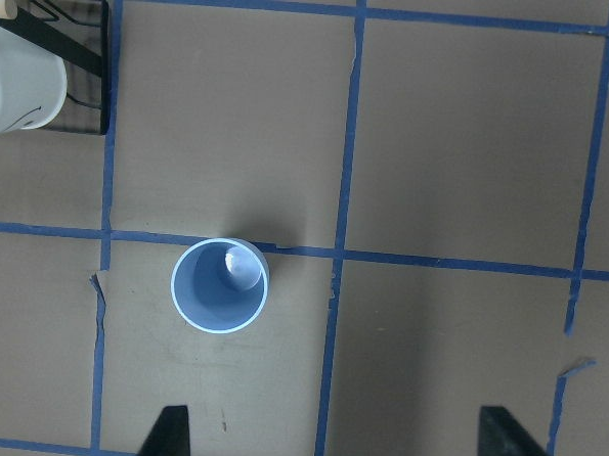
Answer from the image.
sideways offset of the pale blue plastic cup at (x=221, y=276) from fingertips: Left: 0.088 m
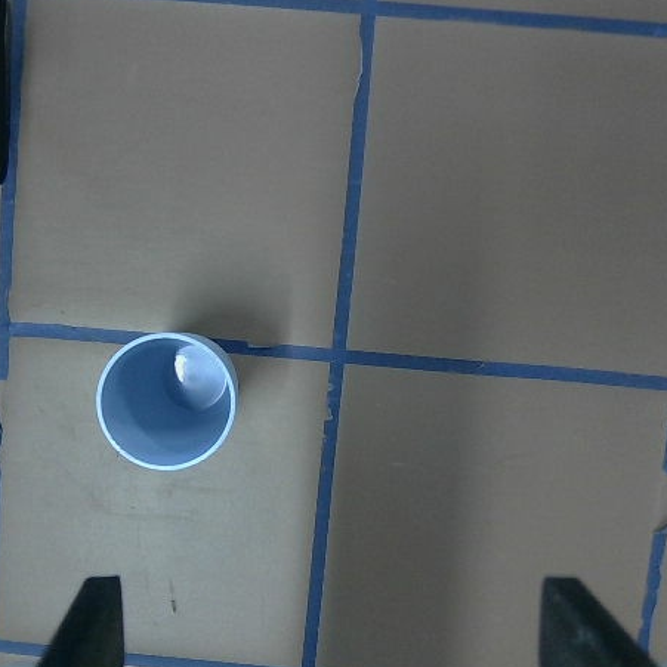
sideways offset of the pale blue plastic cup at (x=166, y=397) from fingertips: Left: 0.090 m
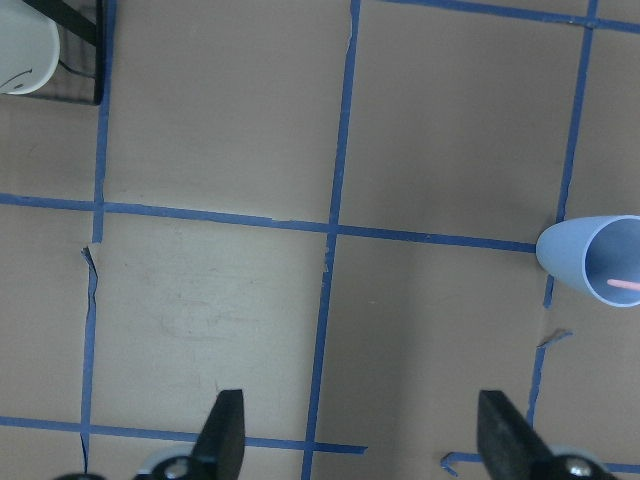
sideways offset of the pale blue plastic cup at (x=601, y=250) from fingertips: Right: 0.272 m
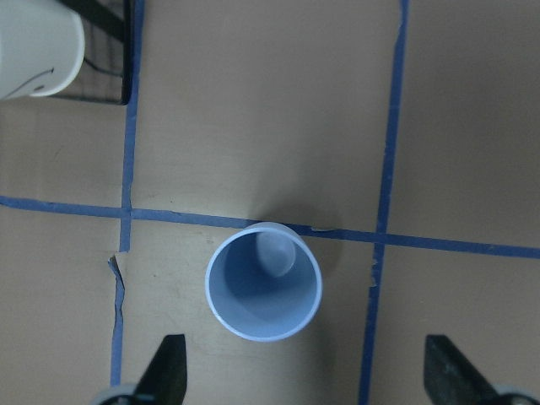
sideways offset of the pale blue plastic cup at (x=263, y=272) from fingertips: Left: 0.022 m
